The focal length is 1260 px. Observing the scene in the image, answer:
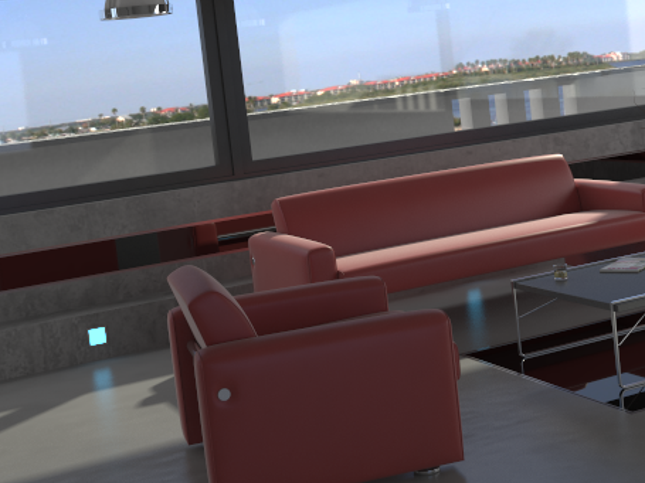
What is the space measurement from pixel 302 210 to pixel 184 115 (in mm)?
1229

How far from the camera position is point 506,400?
20.2 ft

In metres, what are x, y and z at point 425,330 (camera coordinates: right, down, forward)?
(0.42, 0.36, 5.14)

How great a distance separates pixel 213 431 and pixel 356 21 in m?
4.88

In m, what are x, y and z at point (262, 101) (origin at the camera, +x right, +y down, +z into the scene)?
(-0.42, -1.00, 9.00)

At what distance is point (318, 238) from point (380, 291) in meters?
2.07

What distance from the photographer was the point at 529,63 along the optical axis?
32.3 feet

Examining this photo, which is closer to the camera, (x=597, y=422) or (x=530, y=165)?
(x=597, y=422)

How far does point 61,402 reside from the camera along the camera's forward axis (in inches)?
286

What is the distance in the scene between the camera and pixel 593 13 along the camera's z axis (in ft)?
32.9

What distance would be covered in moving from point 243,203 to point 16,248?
153 centimetres

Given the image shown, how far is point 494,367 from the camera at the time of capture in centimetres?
680

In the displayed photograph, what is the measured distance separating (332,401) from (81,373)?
10.6 feet

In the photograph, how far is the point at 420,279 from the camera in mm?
7536

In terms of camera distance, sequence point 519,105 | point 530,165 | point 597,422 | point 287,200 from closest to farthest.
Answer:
point 597,422, point 287,200, point 530,165, point 519,105

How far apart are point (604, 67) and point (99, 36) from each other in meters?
4.12

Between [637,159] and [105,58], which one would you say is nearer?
[105,58]

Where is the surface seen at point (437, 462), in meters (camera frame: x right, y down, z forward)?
(0.47, 0.90, 5.22)

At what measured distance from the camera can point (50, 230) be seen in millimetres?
8375

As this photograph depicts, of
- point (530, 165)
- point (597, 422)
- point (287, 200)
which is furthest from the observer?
point (530, 165)

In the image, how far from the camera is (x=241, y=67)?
8.92m

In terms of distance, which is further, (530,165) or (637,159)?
(637,159)

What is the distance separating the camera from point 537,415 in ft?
19.2
